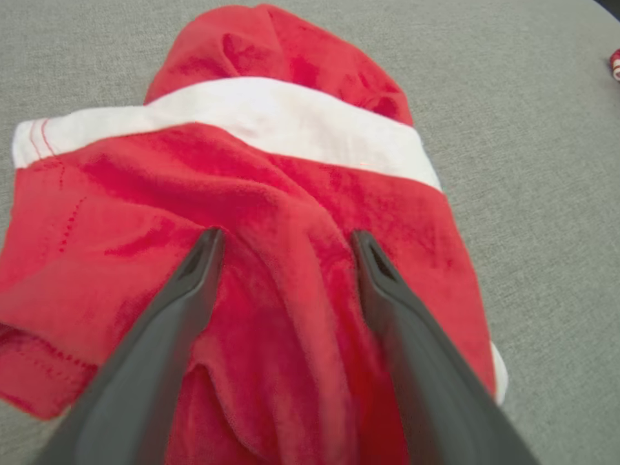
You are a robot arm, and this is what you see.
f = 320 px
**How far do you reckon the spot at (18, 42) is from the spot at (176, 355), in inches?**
8.1 in.

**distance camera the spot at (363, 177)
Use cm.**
10.8 cm.

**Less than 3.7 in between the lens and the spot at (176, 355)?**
Yep.

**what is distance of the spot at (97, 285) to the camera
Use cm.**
8.4 cm.

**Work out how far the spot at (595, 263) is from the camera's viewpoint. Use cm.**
19.9 cm.

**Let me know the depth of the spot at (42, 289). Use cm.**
8.0 cm.

